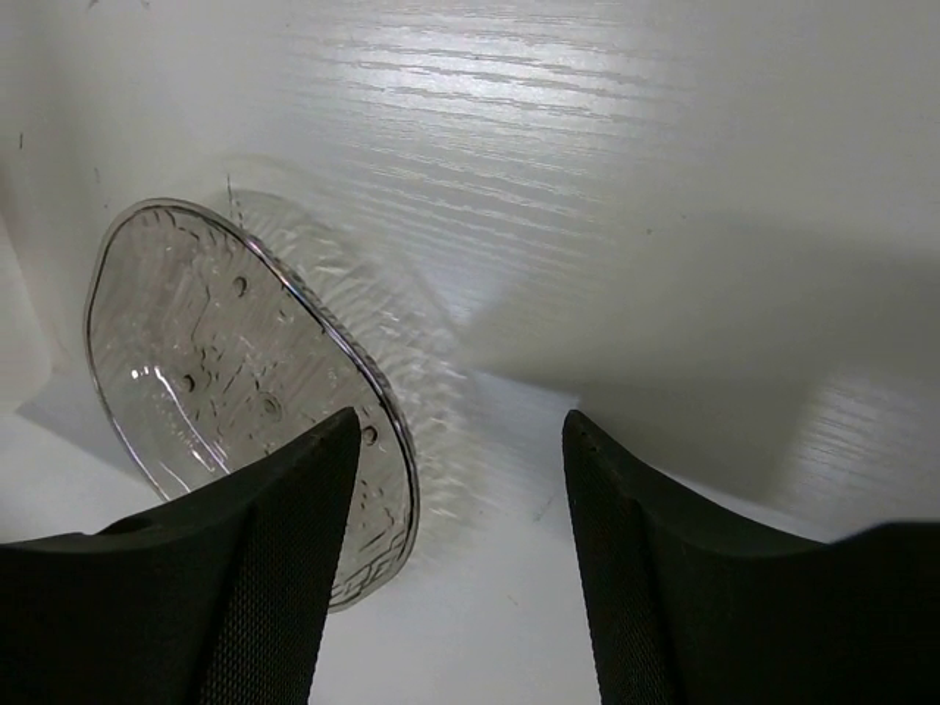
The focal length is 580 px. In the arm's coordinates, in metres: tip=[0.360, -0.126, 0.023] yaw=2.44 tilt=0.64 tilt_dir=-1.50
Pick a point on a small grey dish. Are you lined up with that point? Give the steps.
Small grey dish: pixel (221, 359)
Going straight down, the gripper lands at: (480, 403)
Gap right in the picture ~ -0.108 m
Gap up in the picture ~ -0.011 m (measured in the arm's xy plane; from this camera angle, the point appears above the landing spot)
Picture right, in the arm's axes = (cos(yaw), sin(yaw)) = (cos(2.44), sin(2.44)) = (-0.764, 0.645)
Picture up, in the arm's axes = (-sin(yaw), cos(yaw)) = (-0.645, -0.764)
Move = gap right * picture right + gap up * picture up = -0.108 * (-0.764, 0.645) + (-0.011) * (-0.645, -0.764) = (0.090, -0.061) m
Goal = tip + move = (0.360, -0.126) + (0.090, -0.061) = (0.450, -0.187) m
Distance to move = sqrt(0.090**2 + (-0.061)**2) = 0.109 m
Lined up (within 0.02 m)? 0.109 >= 0.02, so no
